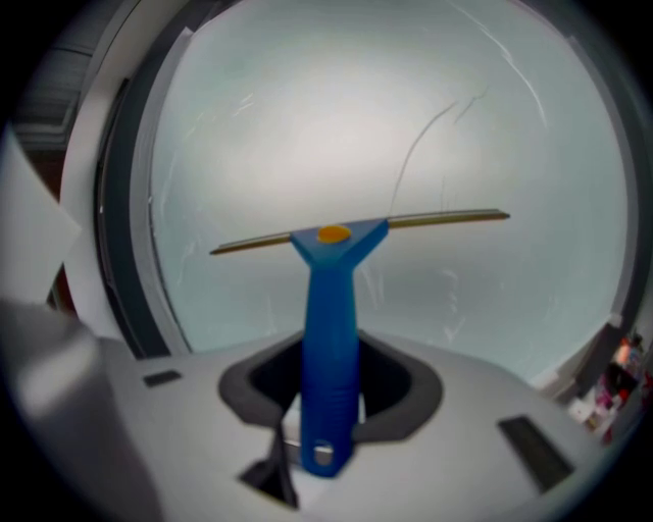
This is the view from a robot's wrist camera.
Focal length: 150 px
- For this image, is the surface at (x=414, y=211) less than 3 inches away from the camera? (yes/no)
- no
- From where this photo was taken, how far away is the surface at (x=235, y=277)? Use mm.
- The surface at (x=235, y=277) sits about 202 millimeters away.
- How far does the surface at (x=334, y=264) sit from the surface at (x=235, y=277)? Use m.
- Somewhere around 0.178 meters.
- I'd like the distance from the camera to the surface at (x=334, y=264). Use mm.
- Maybe 97 millimeters.
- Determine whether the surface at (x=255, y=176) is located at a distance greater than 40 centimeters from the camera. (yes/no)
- no
